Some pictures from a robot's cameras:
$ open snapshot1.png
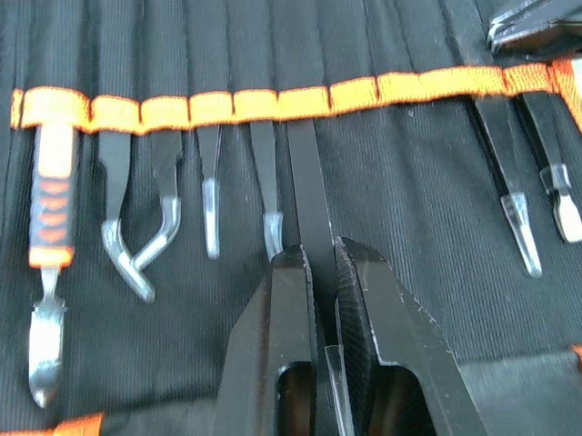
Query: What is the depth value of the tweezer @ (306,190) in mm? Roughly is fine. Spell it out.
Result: One hundred twelve millimetres.
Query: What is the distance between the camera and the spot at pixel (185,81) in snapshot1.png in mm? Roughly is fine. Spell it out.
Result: One hundred nineteen millimetres.
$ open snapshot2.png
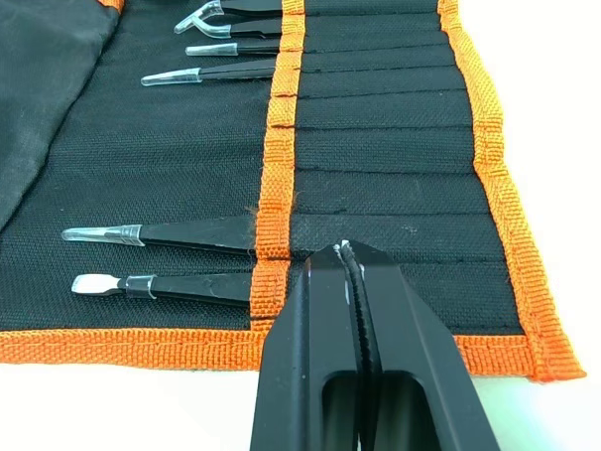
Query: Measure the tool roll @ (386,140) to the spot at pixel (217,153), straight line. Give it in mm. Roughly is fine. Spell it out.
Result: Fifty-eight millimetres.
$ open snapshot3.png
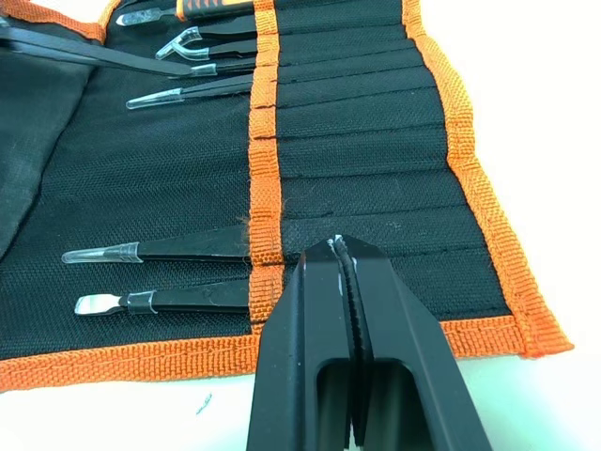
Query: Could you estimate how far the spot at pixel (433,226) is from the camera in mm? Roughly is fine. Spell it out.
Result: One hundred eleven millimetres.
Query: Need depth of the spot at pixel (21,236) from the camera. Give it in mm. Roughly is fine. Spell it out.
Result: One hundred twenty-eight millimetres.
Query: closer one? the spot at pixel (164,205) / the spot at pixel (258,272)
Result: The spot at pixel (258,272).
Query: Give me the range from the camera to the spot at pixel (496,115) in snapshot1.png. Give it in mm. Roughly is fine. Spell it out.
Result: One hundred twenty-one millimetres.
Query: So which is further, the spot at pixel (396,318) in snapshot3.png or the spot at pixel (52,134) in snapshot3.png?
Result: The spot at pixel (52,134) in snapshot3.png.
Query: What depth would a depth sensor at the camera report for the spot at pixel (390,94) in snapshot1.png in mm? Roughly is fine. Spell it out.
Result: One hundred twenty millimetres.
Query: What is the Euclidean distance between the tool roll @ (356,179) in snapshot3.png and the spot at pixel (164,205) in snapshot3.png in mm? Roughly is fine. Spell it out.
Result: Sixty-eight millimetres.
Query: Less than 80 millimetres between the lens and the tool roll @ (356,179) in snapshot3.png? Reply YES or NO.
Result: NO.
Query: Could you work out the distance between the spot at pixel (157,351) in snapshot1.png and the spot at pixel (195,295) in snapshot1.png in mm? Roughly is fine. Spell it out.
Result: Eighteen millimetres.
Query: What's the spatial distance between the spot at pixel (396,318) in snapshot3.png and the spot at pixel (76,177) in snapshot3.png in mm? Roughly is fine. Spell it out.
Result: One hundred thirty-two millimetres.
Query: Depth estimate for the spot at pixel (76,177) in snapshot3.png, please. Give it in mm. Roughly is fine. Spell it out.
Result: One hundred forty millimetres.
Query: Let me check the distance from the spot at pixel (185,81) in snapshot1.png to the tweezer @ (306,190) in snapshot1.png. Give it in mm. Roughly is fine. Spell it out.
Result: Fifty-five millimetres.
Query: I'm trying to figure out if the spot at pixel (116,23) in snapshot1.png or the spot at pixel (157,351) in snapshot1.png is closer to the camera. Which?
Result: The spot at pixel (157,351) in snapshot1.png.
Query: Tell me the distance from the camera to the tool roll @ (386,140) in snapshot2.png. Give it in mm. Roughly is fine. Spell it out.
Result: One hundred thirty-one millimetres.
